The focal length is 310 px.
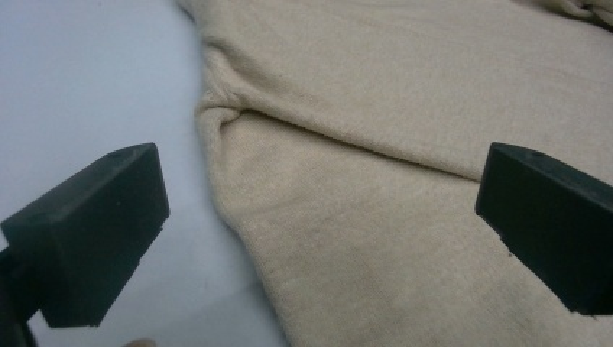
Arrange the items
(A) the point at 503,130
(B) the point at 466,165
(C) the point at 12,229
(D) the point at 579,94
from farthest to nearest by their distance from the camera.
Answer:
(D) the point at 579,94 > (A) the point at 503,130 > (B) the point at 466,165 > (C) the point at 12,229

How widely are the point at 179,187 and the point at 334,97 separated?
101 mm

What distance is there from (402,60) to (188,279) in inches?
8.19

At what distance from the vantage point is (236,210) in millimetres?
130

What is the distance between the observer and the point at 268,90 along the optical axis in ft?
0.588

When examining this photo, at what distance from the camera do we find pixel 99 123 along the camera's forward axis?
0.533ft

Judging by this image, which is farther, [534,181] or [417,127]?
[417,127]

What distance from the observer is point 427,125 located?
18.3 centimetres

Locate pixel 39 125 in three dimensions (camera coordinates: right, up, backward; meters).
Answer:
(-0.135, 0.025, -0.157)

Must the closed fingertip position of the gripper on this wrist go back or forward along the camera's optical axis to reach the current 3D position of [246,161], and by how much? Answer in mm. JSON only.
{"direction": "forward", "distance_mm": 44}

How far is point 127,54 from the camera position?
0.686ft

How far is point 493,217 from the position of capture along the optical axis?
0.078 metres

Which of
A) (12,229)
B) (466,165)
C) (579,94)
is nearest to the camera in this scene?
(12,229)

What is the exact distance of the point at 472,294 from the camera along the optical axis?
0.120 m

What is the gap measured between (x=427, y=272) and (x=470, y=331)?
0.024m

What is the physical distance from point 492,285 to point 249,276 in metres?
0.095

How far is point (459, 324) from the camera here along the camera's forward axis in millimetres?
112

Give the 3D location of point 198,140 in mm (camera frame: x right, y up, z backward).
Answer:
(-55, 17, -161)

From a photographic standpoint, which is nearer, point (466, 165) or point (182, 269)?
point (182, 269)

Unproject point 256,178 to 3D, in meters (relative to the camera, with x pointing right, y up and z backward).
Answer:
(-0.023, -0.002, -0.145)

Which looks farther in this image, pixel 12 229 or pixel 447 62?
pixel 447 62

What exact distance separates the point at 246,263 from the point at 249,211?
0.068ft

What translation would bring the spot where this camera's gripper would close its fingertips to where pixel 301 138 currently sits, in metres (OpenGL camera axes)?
(-0.008, 0.014, -0.058)

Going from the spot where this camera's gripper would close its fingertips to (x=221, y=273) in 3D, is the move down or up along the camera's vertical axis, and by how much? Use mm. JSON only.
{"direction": "down", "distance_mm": 42}

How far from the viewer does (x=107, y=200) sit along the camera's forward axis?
6.2 centimetres

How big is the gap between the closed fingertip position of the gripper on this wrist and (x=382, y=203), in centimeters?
5.1

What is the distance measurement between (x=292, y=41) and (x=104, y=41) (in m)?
0.131
